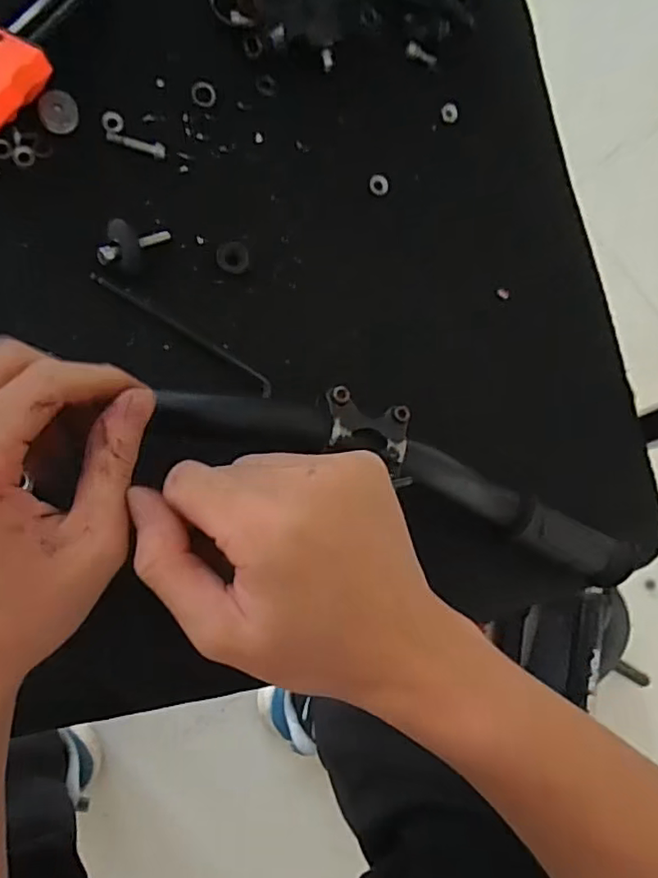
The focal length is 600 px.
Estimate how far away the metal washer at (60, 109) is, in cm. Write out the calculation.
Opposite edges: (57, 89), (57, 135)
Physical size ≈ 2.6 cm
Size in pixels = 135 - 89 = 46 px
Distance = focal length × physical size / size in pixels = 600 × 2.6 / 46 = 33.9 cm
